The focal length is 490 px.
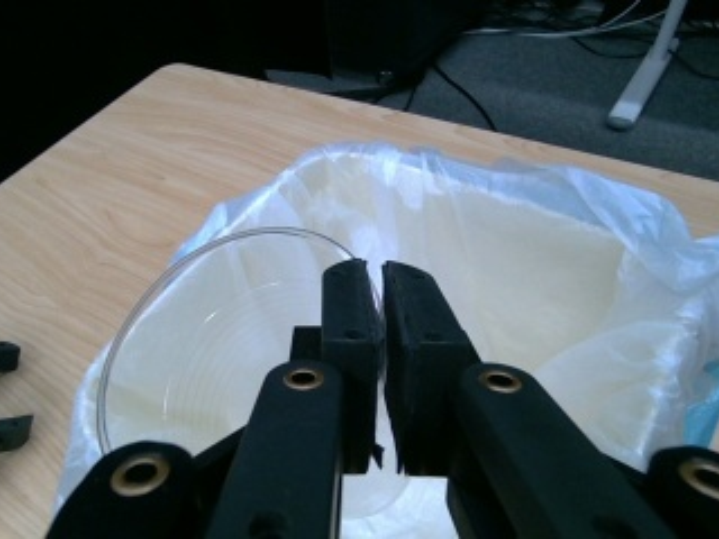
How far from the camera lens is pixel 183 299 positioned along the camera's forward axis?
184 millimetres

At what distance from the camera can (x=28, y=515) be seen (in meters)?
0.28

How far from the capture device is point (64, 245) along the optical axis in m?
0.42

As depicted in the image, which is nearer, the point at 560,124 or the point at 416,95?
the point at 560,124

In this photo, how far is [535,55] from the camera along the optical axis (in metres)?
1.69

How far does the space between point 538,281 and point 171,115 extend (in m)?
0.47

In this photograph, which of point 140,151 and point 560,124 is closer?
point 140,151

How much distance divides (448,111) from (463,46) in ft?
1.30

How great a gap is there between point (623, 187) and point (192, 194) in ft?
1.21

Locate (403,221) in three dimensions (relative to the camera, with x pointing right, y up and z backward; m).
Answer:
(0.019, 0.021, -0.216)

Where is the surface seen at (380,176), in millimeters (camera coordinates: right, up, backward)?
(9, 40, -211)

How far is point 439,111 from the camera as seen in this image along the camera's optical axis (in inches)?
61.09

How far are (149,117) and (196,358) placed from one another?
0.44 m

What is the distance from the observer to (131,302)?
1.212 feet

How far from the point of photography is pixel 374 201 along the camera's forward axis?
8.68 inches

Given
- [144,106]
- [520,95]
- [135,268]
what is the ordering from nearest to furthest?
[135,268], [144,106], [520,95]

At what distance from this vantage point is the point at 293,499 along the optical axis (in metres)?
0.05
